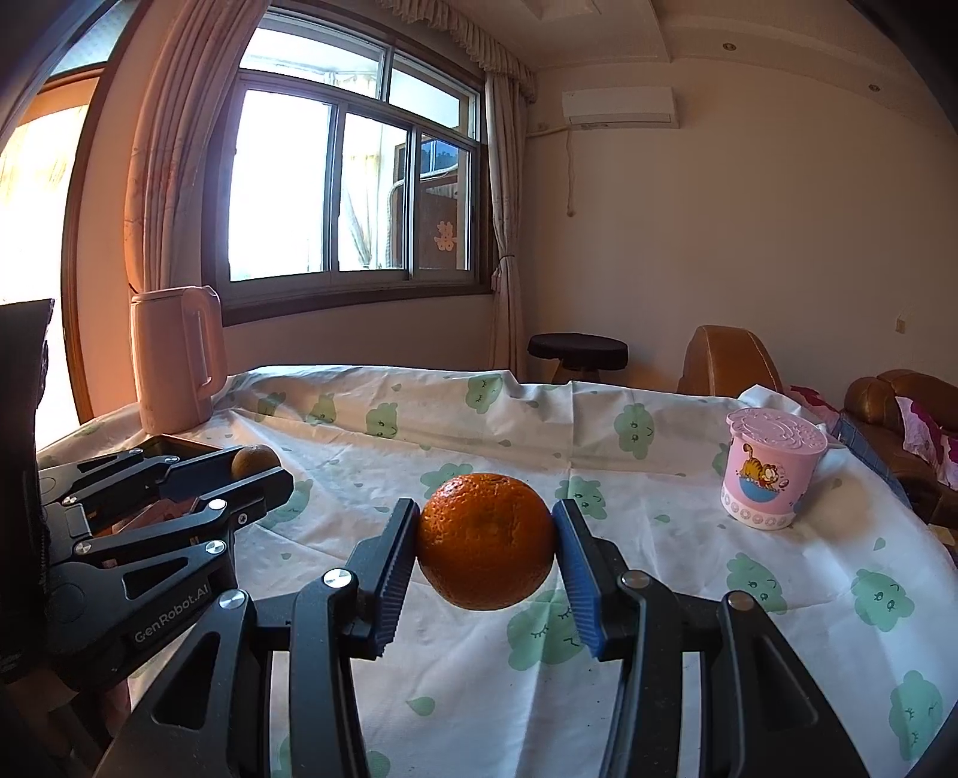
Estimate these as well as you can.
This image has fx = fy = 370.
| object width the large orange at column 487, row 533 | 4 cm |
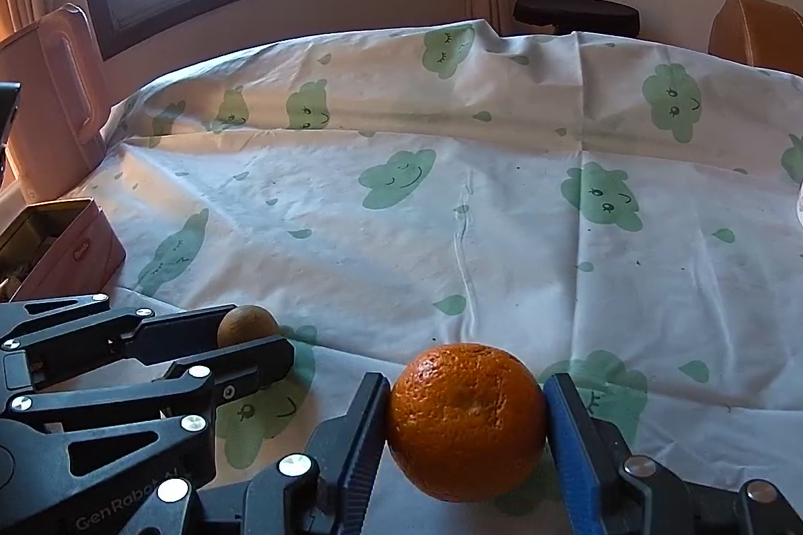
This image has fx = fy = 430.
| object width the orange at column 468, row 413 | 4 cm |
